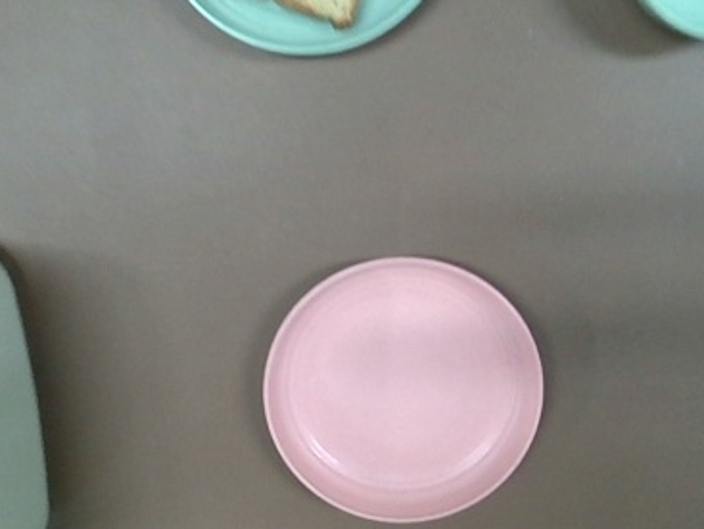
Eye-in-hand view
(1) what is distance of the pink plate at (x=405, y=391) to the camera
Solution: approx. 55 cm
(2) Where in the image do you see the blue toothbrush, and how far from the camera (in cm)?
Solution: no blue toothbrush visible
(3) How far is the spot at (x=33, y=476) from the spot at (x=455, y=232)?
Solution: approx. 35 cm
